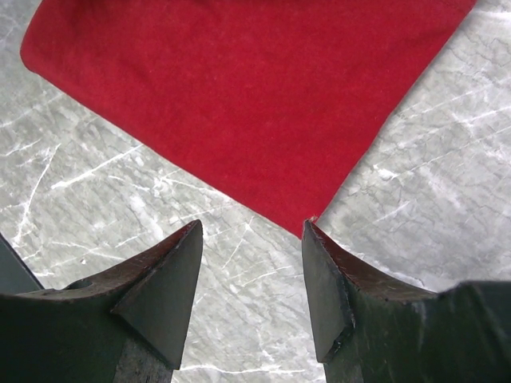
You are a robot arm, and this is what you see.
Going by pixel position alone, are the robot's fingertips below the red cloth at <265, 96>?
yes
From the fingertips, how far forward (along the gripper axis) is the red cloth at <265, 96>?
0.119 m
